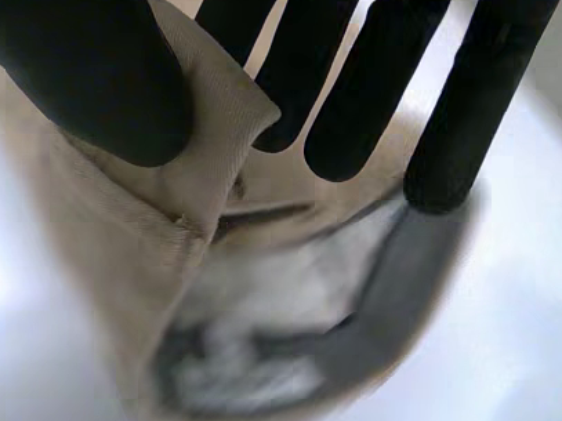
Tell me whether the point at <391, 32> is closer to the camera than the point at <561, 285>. yes
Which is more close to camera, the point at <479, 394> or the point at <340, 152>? the point at <340, 152>
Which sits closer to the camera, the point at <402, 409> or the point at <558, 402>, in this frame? the point at <402, 409>
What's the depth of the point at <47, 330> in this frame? 0.212 m
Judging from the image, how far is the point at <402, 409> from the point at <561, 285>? 0.234 m
